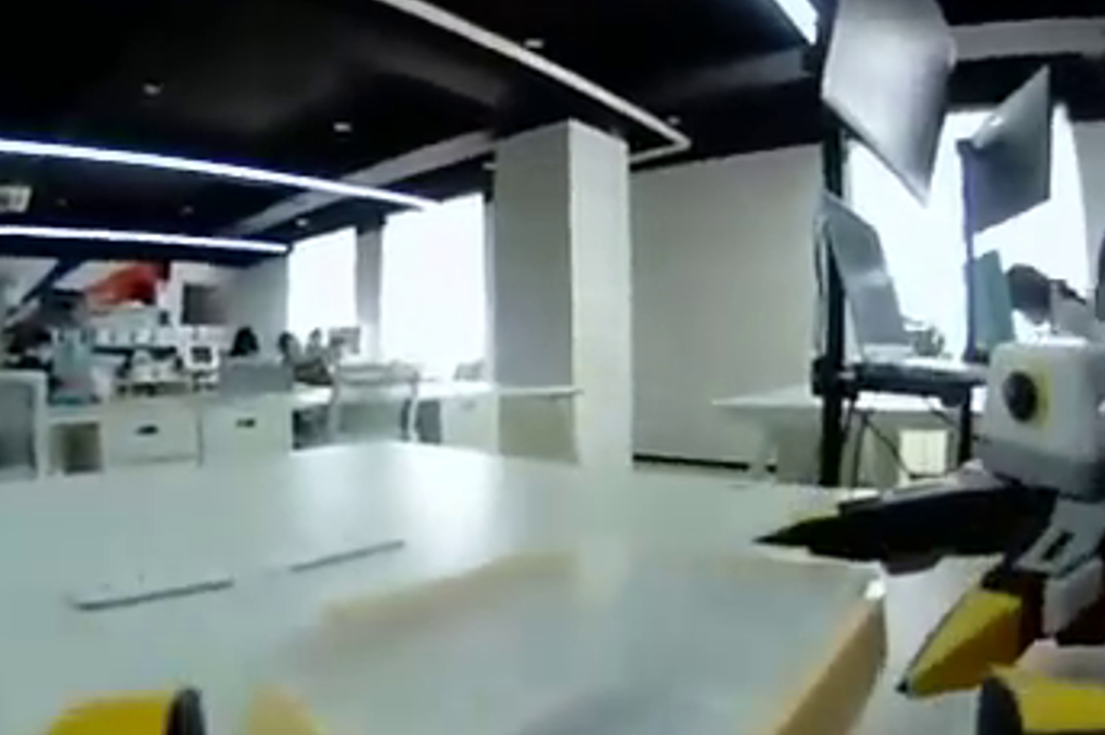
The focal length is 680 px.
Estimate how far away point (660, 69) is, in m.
4.14
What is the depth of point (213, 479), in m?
0.85
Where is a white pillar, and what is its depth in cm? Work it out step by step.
Location: (560, 181)
Edge pixels: (493, 293), (627, 293)
Apparent size = 627 − 493 = 134 px
Actual size ≈ 98.0 cm
Distance from the camera = focal length × actual size / apparent size = 680 × 98.0 / 134 = 497.3 cm
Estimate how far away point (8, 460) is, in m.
1.48
